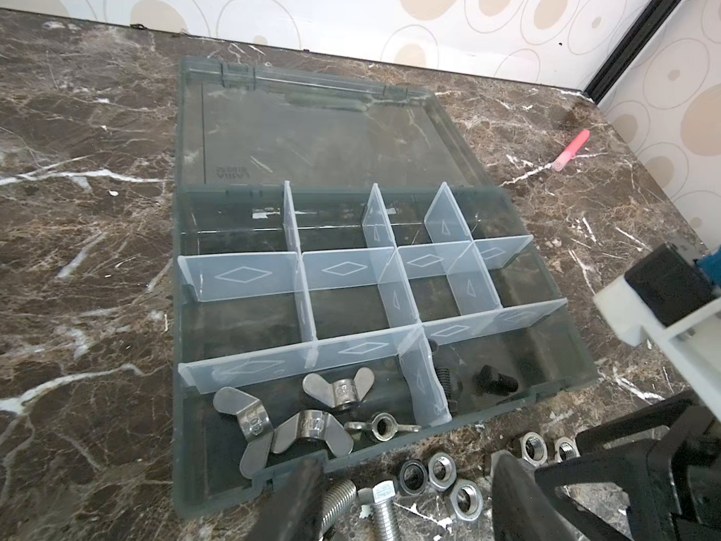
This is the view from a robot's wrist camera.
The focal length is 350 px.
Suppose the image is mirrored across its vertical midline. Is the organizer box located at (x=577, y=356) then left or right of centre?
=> Left
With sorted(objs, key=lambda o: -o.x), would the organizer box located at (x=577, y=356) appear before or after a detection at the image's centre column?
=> Before
